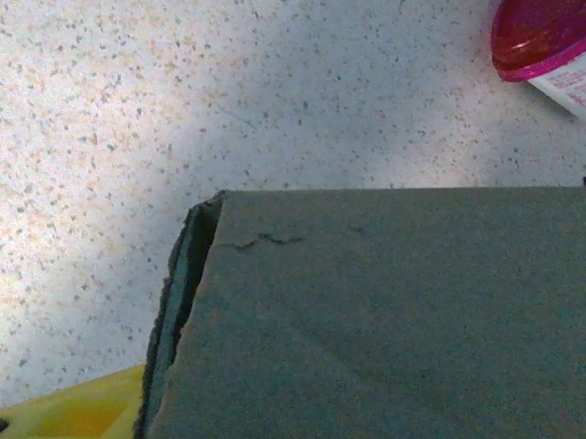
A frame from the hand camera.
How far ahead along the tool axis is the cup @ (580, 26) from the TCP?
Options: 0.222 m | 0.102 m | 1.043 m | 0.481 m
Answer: 0.222 m
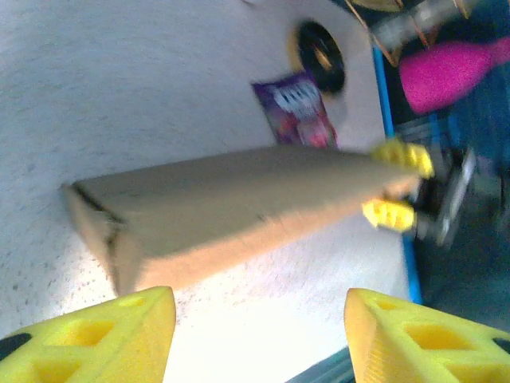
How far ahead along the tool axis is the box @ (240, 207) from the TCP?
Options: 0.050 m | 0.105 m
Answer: 0.105 m
